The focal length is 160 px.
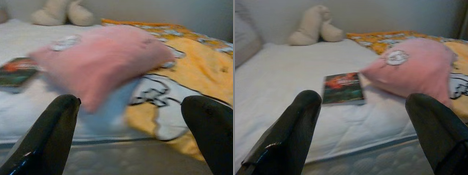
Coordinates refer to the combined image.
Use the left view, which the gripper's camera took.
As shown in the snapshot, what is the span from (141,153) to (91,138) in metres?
0.136

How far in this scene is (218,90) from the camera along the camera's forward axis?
0.440 meters

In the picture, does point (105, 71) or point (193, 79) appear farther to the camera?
point (193, 79)

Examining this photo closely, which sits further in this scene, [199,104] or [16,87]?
[16,87]

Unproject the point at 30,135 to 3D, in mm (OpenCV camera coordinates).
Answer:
(-33, 18, 62)

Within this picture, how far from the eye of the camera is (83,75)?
12.61 inches

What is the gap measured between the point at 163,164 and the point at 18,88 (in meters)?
0.435

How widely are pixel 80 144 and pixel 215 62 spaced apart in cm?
50.4

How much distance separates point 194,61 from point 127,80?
0.286 meters

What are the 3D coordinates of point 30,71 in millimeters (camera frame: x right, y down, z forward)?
(-248, -47, 468)

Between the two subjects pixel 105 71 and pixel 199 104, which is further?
pixel 105 71

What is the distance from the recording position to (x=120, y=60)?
0.356 meters

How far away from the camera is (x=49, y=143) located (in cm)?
6.2

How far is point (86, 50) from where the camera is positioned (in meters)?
0.356

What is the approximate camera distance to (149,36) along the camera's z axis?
1.547 feet

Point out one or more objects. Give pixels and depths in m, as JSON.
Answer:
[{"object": "pink pillow", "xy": [103, 61], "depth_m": 0.338}]

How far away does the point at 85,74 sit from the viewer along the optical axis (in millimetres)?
321

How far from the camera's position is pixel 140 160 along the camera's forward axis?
424 millimetres
